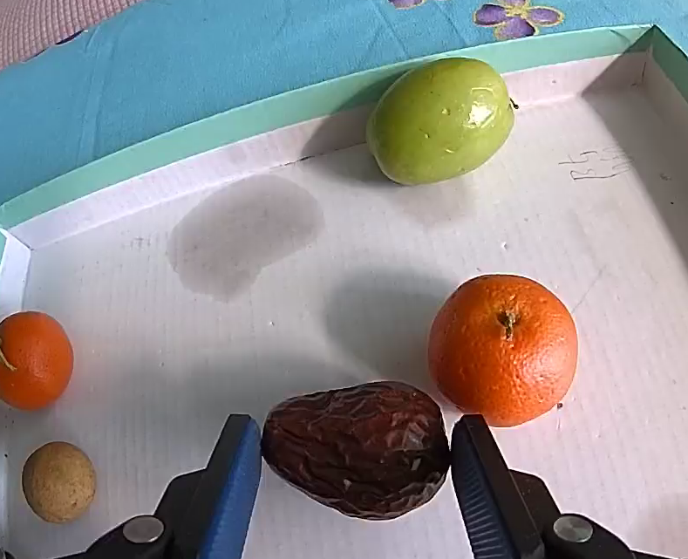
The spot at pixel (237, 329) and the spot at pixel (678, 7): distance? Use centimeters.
26.0cm
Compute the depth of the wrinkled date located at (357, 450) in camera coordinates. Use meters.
0.115m
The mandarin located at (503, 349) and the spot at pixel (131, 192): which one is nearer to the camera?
The mandarin located at (503, 349)
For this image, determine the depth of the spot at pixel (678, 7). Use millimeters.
207mm
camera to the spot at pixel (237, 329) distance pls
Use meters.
0.174m
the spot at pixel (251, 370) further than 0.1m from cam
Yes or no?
Yes
